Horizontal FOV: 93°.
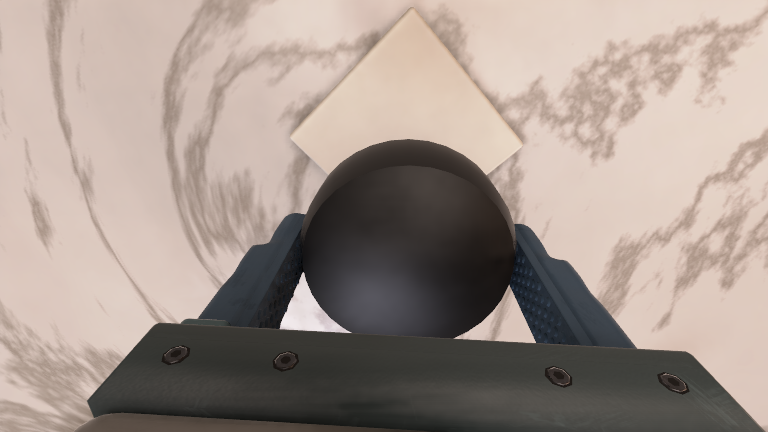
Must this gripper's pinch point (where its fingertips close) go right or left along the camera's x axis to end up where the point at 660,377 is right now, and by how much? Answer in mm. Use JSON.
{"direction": "right", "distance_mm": 41}

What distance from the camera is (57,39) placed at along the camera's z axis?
0.226 m

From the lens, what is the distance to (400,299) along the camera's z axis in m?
0.136

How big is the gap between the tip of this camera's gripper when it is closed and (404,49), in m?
0.121

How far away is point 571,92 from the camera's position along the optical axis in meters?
0.227

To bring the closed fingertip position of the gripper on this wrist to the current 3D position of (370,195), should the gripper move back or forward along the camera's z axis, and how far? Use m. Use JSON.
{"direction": "back", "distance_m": 0.039}

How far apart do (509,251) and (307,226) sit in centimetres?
7.5

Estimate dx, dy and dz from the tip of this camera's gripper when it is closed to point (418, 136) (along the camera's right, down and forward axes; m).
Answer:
(0.013, -0.062, 0.074)

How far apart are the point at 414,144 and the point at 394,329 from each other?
0.071 meters

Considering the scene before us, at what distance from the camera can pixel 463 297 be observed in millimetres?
134

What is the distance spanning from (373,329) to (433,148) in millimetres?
74

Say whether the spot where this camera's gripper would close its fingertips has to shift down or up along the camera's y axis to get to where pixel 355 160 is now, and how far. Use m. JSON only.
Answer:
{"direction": "up", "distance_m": 0.030}

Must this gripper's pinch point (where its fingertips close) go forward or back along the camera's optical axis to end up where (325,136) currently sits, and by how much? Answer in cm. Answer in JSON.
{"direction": "forward", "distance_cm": 7.6}

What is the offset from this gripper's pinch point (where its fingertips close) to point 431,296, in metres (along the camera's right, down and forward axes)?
(0.008, 0.020, -0.029)

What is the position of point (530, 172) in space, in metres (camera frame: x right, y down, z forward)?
(0.100, -0.030, 0.249)

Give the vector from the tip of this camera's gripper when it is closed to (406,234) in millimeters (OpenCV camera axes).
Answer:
(-2, -4, -39)

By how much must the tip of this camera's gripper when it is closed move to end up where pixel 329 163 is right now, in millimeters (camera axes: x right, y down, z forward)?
(-46, -45, 84)

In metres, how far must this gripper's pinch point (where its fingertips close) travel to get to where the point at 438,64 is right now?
0.117

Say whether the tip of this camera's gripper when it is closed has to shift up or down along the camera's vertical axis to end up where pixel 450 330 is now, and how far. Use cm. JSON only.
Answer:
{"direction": "down", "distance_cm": 3.6}

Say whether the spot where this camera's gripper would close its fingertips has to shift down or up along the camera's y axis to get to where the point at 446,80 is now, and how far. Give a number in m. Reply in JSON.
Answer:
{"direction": "up", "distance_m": 0.092}
